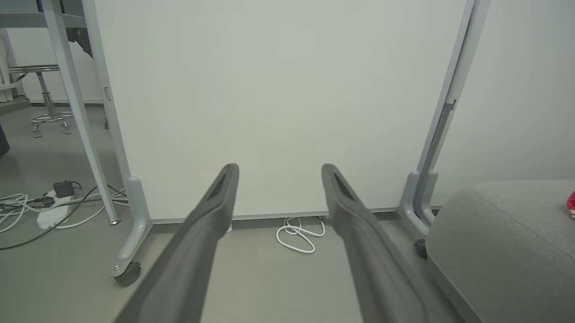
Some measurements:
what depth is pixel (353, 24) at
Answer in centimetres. Maybe 56.7 cm.
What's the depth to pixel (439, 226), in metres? The camera is 0.573 m from pixel (439, 226).
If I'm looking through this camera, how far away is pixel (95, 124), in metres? 1.890 m.
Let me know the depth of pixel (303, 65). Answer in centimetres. 59.4 cm from the camera.
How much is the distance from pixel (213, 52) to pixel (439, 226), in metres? About 0.746 m.
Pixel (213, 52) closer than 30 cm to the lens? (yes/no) No
